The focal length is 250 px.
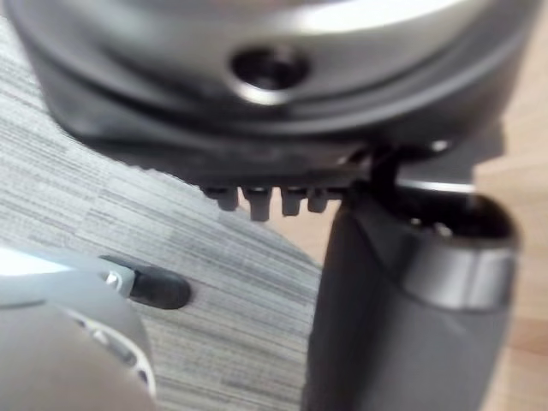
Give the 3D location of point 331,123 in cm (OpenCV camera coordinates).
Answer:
(0.9, -2.0, 5.1)

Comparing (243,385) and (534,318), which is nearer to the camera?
(534,318)

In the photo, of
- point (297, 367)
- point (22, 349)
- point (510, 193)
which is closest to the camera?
point (22, 349)

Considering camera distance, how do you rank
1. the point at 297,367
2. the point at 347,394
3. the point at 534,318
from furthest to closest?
1. the point at 297,367
2. the point at 534,318
3. the point at 347,394

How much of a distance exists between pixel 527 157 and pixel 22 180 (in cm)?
69.5

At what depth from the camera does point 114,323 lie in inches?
5.92

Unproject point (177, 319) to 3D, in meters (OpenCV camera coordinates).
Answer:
(-0.219, 0.194, 0.512)

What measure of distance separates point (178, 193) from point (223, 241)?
14.2 centimetres

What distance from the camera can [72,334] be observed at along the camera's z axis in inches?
4.79

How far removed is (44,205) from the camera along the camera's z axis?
46.2 cm

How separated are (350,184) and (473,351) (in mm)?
45

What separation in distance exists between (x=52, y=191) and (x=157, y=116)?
23.33 inches

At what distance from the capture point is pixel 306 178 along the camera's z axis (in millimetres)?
72

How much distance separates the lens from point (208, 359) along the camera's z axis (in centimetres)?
52.1

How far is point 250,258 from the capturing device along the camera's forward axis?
0.582 metres

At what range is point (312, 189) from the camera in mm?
91

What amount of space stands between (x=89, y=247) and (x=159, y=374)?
27.4cm

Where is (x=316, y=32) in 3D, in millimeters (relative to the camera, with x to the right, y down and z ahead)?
(5, -31, 41)

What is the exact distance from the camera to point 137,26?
1.51 inches

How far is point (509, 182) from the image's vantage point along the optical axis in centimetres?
16.4

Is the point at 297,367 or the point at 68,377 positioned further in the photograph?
the point at 297,367

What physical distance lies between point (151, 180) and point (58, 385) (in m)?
0.499

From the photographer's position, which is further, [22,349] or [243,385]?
[243,385]
